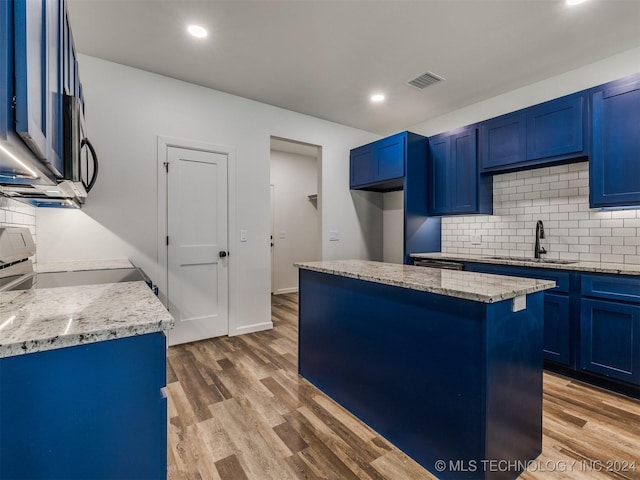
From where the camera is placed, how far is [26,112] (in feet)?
2.28

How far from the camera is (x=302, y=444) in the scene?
5.80ft

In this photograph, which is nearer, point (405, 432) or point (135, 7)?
point (405, 432)

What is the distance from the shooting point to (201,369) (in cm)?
273

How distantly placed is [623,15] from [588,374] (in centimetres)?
275

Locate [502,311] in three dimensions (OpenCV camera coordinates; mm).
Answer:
(842, 330, 1423)

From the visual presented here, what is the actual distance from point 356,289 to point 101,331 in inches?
56.8

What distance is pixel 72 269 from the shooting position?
2197 millimetres

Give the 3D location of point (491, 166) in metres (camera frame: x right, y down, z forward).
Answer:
(1.86, -0.80, 3.35)

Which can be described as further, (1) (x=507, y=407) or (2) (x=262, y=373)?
(2) (x=262, y=373)

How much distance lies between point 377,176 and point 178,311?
2.93 metres

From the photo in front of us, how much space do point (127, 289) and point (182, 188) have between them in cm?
216

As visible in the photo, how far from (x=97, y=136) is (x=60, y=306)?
244 cm

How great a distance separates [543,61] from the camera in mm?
2910

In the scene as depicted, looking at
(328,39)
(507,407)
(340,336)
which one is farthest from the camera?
(328,39)

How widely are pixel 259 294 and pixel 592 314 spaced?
3.20m

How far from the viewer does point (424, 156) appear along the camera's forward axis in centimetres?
398

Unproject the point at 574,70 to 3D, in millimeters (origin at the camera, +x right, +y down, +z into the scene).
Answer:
(2506, -1669, 3037)

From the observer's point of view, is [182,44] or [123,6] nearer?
[123,6]

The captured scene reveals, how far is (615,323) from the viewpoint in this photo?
2309 mm

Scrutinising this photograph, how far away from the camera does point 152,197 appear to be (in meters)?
3.13

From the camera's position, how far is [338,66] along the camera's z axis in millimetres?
3014

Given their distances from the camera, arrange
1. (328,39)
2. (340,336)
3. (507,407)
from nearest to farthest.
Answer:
(507,407)
(340,336)
(328,39)
